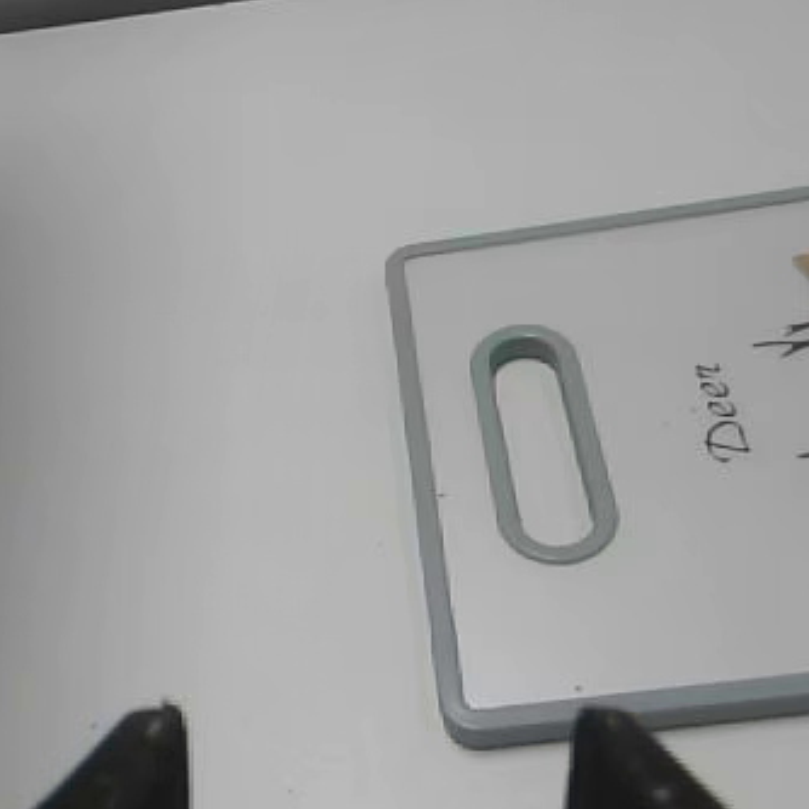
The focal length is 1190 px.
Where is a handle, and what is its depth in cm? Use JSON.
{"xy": [526, 342], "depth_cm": 45.4}
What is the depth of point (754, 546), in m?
0.384
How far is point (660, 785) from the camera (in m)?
0.104
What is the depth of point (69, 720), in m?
0.377
